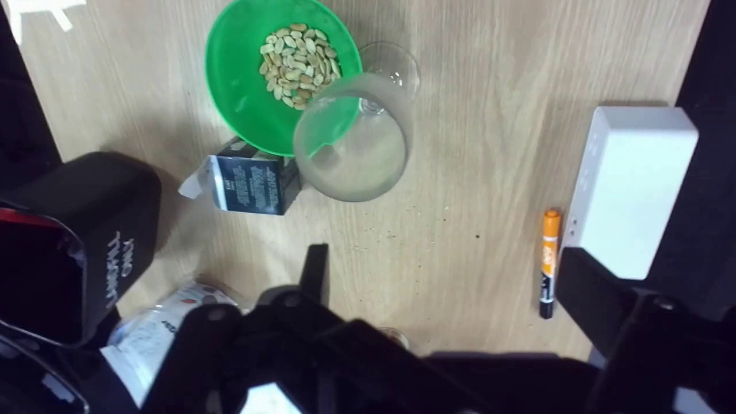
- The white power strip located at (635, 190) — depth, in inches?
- 16.2in
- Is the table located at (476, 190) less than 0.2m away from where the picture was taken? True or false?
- false
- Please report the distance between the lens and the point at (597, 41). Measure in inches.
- 16.5in
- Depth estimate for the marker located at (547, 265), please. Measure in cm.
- 52.3cm
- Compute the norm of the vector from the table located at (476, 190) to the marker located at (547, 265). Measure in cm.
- 13.0cm
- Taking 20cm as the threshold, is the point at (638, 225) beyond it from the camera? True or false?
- true
